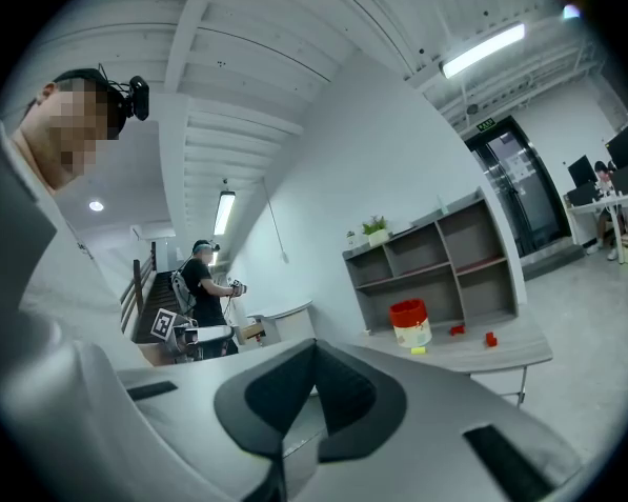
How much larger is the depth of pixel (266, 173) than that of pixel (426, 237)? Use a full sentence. Along the optical axis, pixel (266, 173) lies beyond pixel (426, 237) by 125.5 centimeters.
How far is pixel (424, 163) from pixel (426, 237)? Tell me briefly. The straight-line distance between pixel (424, 163) and pixel (426, 237) is 41.0 centimeters.
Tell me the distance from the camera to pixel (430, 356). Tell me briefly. Judging by eye, pixel (430, 356) is 50.1 centimeters from the camera.
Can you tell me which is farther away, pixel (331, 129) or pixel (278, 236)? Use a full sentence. As for pixel (331, 129) and pixel (278, 236), the farther away is pixel (278, 236).
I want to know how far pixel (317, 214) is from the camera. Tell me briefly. The camera sees pixel (317, 214) at a depth of 138.4 centimeters.
